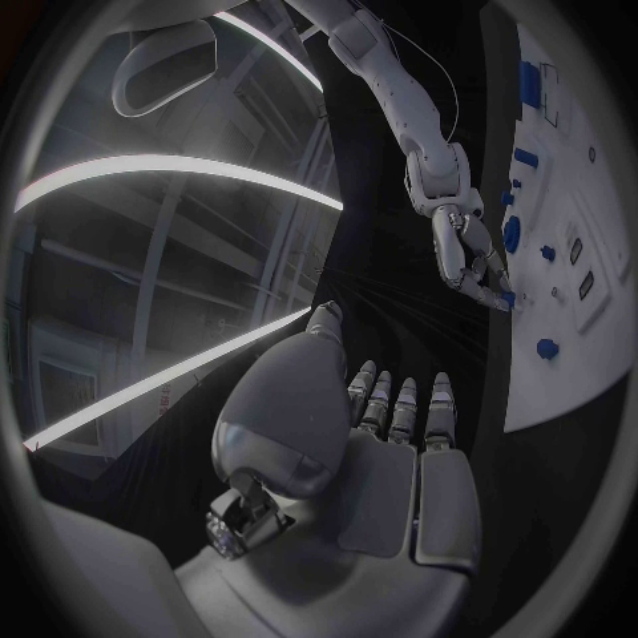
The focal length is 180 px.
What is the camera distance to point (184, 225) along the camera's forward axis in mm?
1555

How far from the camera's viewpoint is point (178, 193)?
1366mm
